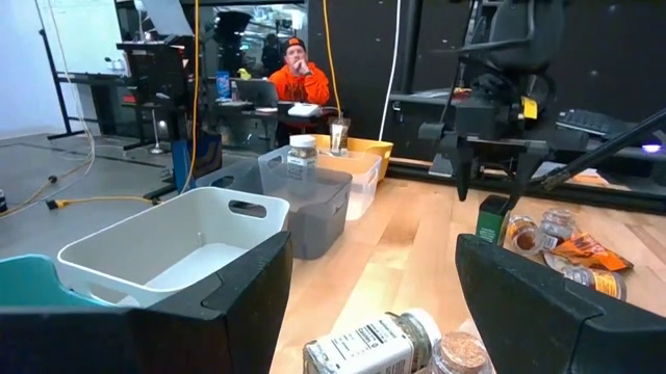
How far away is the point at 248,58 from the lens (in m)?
3.220

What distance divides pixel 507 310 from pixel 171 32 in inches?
109.03

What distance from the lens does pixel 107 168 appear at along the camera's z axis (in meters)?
3.339

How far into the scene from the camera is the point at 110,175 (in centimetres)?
318.3

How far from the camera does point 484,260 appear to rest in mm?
88

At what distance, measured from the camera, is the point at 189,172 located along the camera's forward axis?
8.774 ft

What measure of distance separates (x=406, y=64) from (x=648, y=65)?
1.136 m

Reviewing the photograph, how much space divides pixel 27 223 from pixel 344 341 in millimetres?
2865

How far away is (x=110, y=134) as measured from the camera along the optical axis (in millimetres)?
4158

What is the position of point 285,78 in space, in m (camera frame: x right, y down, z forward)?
(-0.360, -0.803, 2.404)

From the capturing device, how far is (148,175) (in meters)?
3.222

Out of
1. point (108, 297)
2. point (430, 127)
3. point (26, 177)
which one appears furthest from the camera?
point (26, 177)

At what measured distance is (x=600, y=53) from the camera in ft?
4.742

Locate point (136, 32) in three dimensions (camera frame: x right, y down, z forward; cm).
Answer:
(-203.1, -161.4, 340.2)

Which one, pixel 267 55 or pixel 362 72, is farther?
pixel 267 55

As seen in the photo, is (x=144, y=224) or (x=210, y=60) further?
(x=210, y=60)

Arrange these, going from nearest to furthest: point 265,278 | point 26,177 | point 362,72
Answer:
point 265,278 → point 362,72 → point 26,177

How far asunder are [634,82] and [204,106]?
2.424m

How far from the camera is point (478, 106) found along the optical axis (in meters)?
0.346

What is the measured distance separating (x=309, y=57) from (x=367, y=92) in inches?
18.25

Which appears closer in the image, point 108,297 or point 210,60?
point 108,297

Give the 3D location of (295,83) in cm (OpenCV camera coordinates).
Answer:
(-28.8, -75.4, 236.9)

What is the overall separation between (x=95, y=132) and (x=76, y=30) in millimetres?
1184
